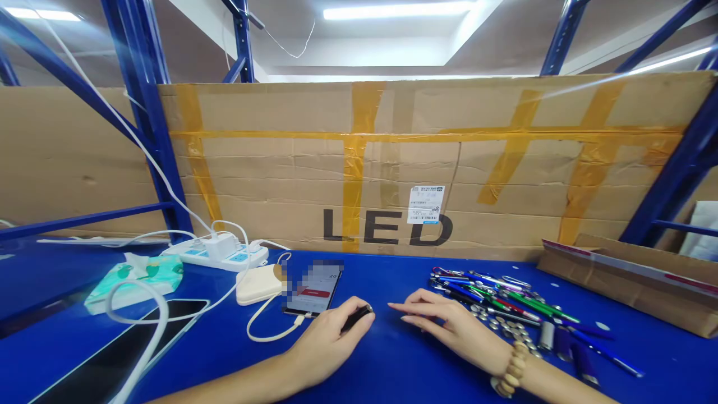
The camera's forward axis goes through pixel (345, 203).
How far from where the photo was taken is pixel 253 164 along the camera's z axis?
42.6 cm

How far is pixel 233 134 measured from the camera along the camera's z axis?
0.410 m

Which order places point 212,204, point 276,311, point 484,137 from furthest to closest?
point 212,204, point 484,137, point 276,311

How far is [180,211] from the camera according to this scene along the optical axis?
1.538ft

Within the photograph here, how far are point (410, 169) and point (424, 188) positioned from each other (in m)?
0.070

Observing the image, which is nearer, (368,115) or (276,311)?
(276,311)

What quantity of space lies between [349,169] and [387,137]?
0.403 feet

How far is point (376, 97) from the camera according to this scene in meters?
0.379

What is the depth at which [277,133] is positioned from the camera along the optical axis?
40.4cm

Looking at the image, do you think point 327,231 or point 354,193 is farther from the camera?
point 327,231

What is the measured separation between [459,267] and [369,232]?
237mm

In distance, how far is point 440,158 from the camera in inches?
15.41

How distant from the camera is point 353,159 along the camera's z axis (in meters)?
0.407

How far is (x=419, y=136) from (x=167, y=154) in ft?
1.909

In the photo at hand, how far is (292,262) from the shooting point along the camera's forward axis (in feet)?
1.406

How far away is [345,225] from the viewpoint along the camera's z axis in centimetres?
47.1

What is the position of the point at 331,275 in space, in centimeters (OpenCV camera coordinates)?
(-2.9, 20.3, 37.6)

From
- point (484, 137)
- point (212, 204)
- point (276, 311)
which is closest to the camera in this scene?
point (276, 311)

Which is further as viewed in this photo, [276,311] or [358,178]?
[358,178]

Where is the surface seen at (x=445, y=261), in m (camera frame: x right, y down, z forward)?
(0.260, 0.201, 0.458)

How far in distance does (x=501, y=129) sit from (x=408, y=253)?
43.3cm

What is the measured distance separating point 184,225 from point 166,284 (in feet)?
0.734

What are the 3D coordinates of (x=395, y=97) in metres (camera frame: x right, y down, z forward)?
(0.106, -0.295, 0.373)
